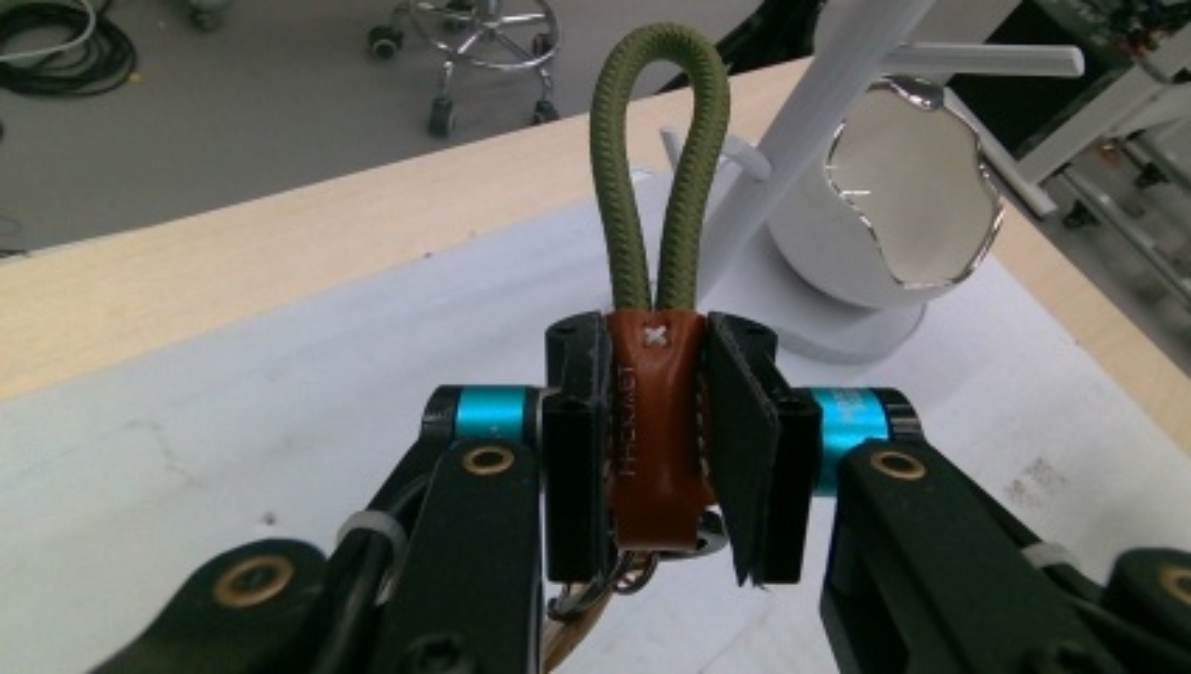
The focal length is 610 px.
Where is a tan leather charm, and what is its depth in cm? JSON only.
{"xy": [658, 492], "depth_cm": 9.6}
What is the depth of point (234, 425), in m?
0.259
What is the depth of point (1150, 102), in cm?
152.6
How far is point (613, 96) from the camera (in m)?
0.114
